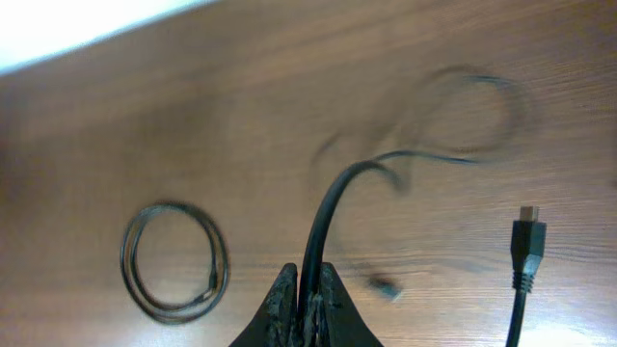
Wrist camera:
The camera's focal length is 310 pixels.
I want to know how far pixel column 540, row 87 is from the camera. Close to 33.1 cm.
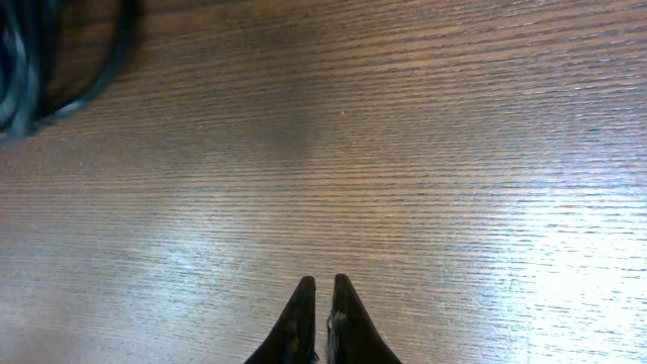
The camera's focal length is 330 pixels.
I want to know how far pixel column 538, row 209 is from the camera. Close to 11.9 cm.
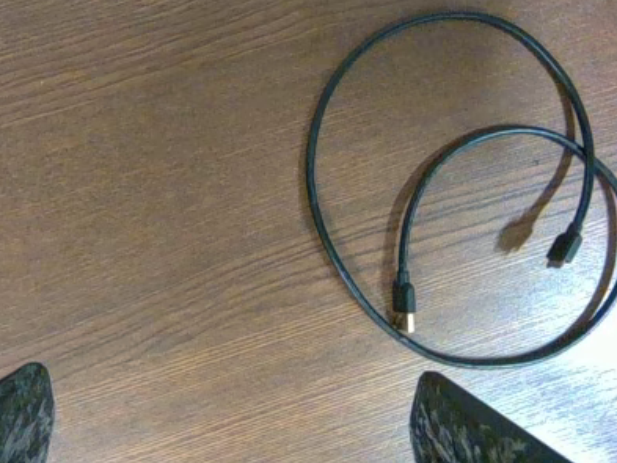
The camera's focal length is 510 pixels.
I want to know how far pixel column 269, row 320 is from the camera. Close to 34.1 cm.
